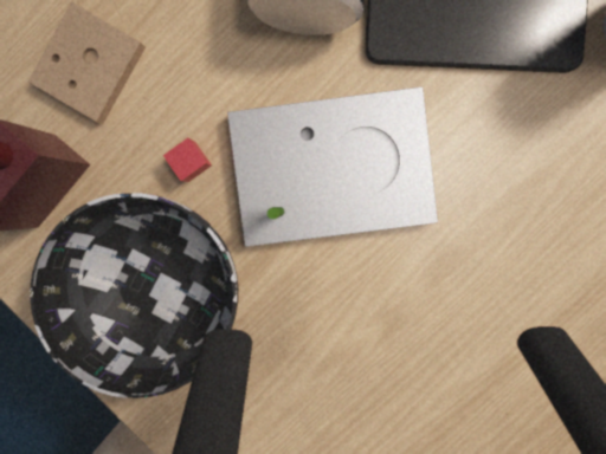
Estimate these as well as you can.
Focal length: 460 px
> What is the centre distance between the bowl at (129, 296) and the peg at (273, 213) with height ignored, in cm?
10.3
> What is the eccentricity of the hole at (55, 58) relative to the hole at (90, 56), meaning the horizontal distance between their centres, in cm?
2.5
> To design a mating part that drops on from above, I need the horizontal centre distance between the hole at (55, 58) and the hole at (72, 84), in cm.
2.1
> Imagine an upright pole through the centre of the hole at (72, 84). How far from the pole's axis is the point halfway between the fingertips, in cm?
22.2
